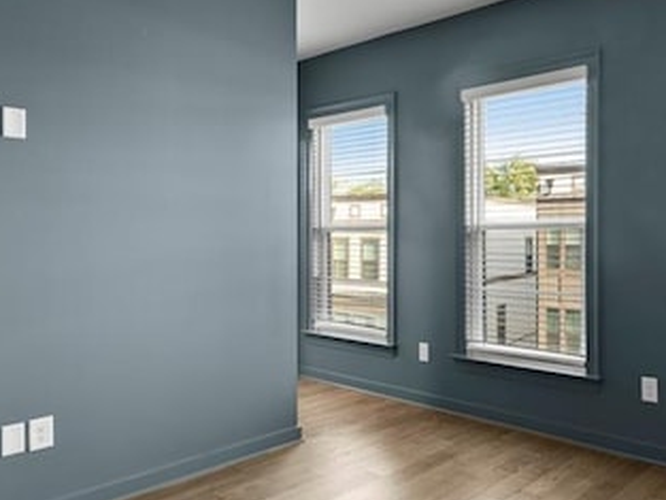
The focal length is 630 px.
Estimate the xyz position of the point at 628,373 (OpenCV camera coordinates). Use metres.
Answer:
(1.60, 0.68, 3.19)

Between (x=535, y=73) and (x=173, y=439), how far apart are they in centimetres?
282

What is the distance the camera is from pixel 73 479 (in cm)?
306

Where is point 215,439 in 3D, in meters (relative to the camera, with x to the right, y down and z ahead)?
(-0.57, 0.99, 3.53)

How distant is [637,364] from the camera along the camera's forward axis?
3.15m

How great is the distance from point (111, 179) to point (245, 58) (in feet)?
3.31

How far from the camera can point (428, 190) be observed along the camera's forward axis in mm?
4357

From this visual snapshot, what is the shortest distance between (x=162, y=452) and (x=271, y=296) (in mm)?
957

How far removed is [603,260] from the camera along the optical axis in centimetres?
331

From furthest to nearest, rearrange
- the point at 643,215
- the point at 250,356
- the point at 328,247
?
the point at 328,247
the point at 250,356
the point at 643,215

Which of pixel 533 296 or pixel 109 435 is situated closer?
pixel 109 435

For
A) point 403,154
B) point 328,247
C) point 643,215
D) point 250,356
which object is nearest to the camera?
point 643,215

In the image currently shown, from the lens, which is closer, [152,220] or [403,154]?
[152,220]

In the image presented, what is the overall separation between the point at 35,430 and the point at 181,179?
1279 millimetres

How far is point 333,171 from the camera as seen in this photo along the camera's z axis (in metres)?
5.30

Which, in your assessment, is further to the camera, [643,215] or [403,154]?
[403,154]

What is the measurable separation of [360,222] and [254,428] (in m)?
1.91

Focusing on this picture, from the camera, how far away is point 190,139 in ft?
11.3

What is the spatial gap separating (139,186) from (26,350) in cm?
85

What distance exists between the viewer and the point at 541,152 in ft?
12.2

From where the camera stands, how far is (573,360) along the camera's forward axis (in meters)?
3.54

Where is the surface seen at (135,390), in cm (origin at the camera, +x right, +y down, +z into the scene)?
(-89, 66, 326)

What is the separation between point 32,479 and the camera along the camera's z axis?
116 inches
